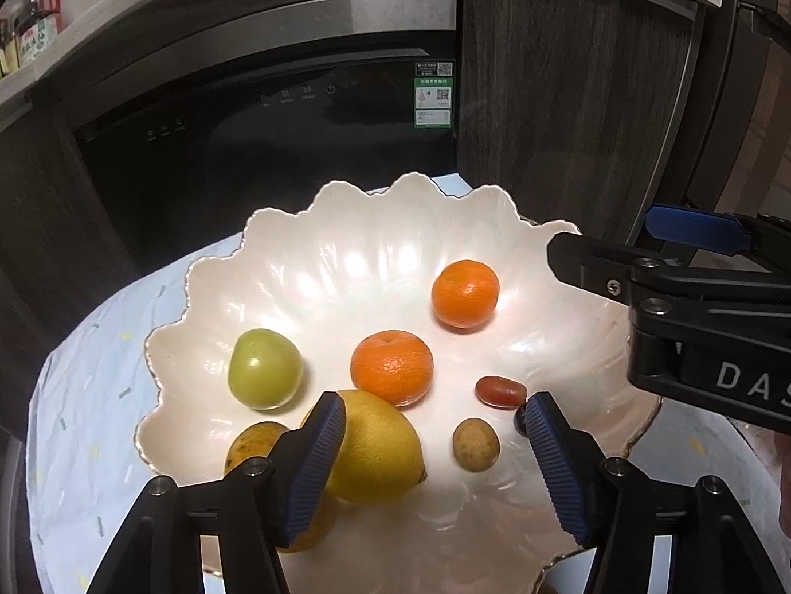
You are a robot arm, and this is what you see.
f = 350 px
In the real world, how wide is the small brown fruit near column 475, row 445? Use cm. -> 2.4 centimeters
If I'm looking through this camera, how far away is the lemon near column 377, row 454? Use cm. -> 14.1 centimeters
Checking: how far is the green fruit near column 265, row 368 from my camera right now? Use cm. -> 17.5 centimeters
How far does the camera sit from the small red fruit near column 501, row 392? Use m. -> 0.195 meters
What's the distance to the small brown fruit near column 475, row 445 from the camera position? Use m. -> 0.166 meters
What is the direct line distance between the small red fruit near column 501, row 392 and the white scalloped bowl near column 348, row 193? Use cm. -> 18.1 centimeters
